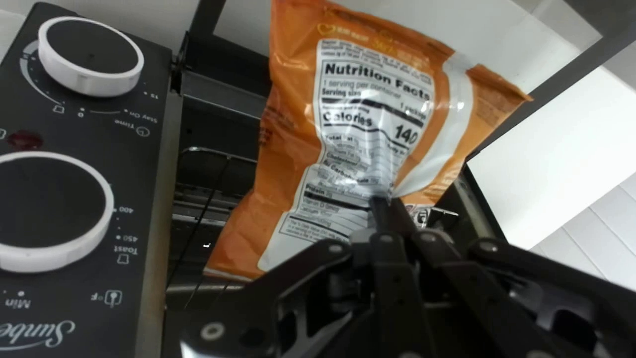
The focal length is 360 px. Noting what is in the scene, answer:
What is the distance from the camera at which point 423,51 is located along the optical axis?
0.147 m

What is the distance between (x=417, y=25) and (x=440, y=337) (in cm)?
20.6

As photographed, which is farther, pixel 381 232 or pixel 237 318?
pixel 381 232

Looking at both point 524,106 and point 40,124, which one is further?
point 524,106

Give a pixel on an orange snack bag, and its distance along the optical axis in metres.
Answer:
(368, 124), 0.148 metres

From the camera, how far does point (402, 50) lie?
0.476 ft

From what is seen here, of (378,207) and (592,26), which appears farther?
(592,26)

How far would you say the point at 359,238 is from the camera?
141 mm

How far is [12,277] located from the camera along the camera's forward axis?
0.119 m

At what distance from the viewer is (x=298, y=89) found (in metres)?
0.145

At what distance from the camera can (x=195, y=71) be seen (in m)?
0.236

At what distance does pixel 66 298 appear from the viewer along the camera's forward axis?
12.4 centimetres

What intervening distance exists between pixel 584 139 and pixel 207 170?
439 mm

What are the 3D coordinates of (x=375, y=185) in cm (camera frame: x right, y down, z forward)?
(2.4, 0.2, 15.8)

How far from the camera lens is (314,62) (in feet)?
0.468

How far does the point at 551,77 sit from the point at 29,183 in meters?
0.326

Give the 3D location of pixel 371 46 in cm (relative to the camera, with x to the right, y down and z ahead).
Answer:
(2.0, -5.3, 14.3)

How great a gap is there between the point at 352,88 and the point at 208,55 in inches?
4.95
